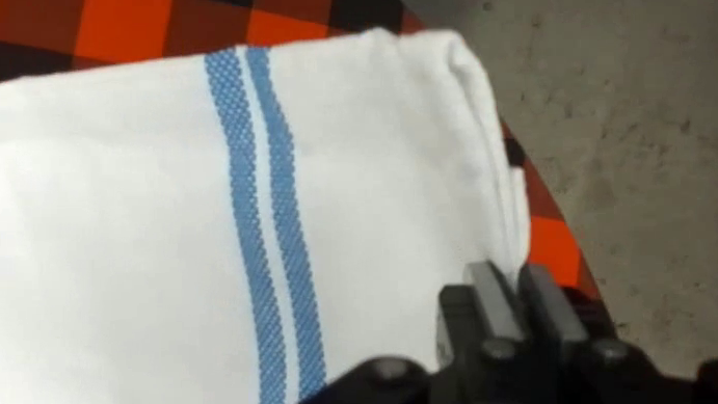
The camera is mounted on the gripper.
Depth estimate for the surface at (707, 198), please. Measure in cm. 137.2 cm.
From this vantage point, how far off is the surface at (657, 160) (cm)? 135.9 cm.
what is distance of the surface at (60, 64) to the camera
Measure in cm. 37.0 cm.
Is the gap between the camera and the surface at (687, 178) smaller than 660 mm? No.
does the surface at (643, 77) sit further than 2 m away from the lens No.
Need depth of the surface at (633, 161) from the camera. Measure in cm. 134.7 cm.
